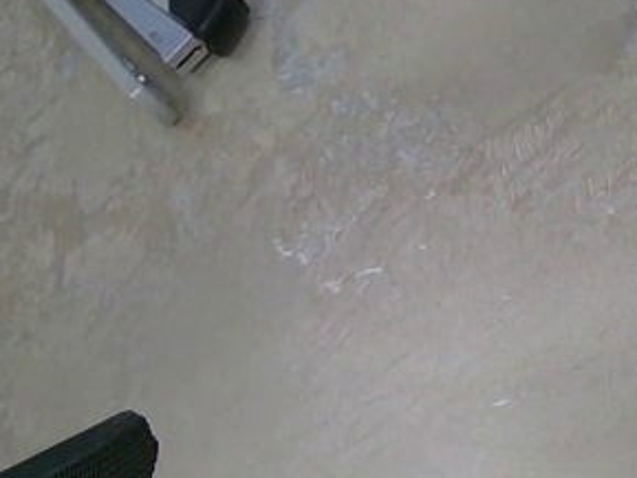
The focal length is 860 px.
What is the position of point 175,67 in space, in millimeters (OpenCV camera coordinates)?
(-60, -73, 388)

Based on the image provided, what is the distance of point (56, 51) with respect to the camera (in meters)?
0.443

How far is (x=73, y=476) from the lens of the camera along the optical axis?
0.391 ft

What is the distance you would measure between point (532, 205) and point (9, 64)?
274 millimetres

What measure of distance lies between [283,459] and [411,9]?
7.65 inches

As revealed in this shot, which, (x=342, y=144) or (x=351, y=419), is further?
(x=342, y=144)

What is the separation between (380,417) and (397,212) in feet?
0.271

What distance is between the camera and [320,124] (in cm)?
37.3

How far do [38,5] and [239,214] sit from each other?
16.4 centimetres

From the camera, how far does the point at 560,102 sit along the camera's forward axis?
331mm

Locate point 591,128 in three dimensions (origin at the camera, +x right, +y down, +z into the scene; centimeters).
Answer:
(10.6, -4.3, 32.4)

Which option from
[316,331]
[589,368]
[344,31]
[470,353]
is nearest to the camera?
[589,368]

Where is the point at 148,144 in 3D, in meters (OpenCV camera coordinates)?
(-0.075, -0.042, 0.408)

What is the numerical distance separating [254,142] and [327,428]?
5.06 inches

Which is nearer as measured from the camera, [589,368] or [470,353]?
[589,368]

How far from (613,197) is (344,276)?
0.112 meters

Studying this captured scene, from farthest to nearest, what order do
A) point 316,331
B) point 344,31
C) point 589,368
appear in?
point 344,31
point 316,331
point 589,368

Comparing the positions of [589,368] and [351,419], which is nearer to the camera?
[589,368]

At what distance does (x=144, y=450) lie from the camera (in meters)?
0.146

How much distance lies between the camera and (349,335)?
1.137ft

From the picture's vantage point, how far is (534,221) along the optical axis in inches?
12.80

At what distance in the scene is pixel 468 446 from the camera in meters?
0.317

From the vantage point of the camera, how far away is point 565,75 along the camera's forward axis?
333mm
